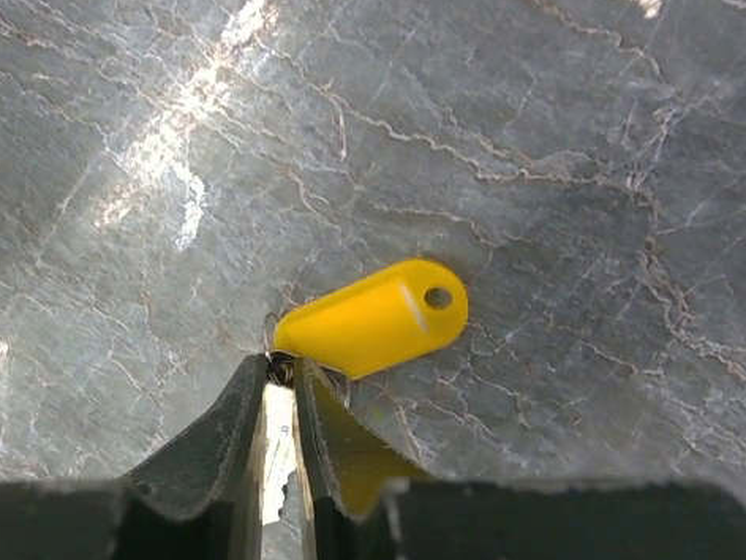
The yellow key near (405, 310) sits 3.4 centimeters from the gripper's fingertips.
